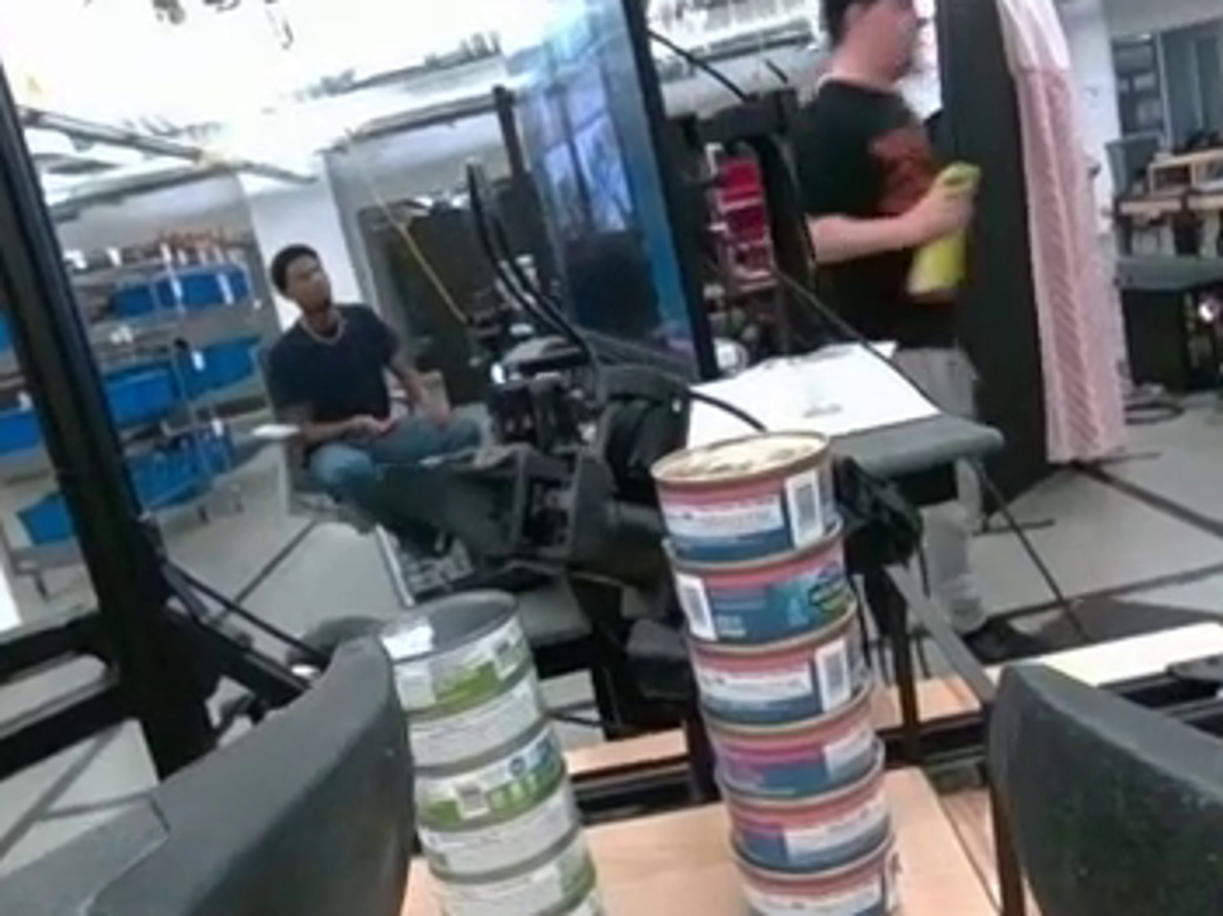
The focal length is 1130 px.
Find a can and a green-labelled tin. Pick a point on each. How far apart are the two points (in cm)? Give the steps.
Can: at (747, 489), depth ≈ 50.3 cm
Green-labelled tin: at (475, 795), depth ≈ 55.9 cm
Gap across the image ≈ 19.7 cm
Depth gap = 55.9 - 50.3 = 5.6 cm
Distance = √(gap across the image² + depth gap²) = √(19.7² + 5.6²) = 20.5 cm
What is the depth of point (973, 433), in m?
1.131
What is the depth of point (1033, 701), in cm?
9.8
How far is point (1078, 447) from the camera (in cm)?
452.9
